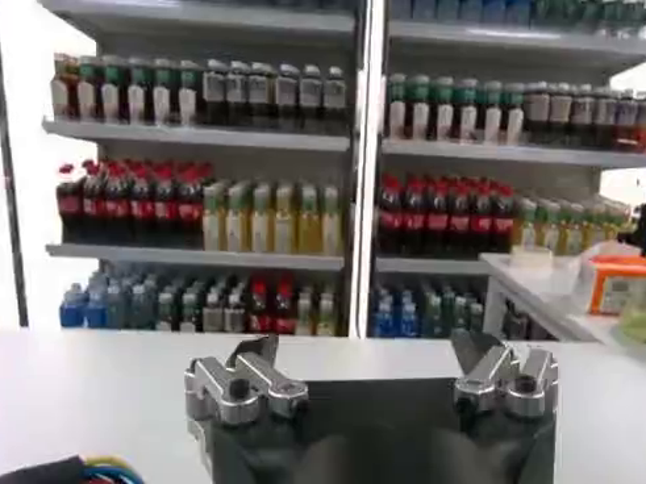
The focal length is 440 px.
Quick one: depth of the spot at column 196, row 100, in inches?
52.0 inches.
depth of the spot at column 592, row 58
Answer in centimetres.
134.7 centimetres.
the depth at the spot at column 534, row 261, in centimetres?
102.4 centimetres.
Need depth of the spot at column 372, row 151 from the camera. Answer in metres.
1.157 metres.
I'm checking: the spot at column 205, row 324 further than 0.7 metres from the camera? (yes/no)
Yes.
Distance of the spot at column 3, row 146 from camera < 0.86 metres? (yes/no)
No.
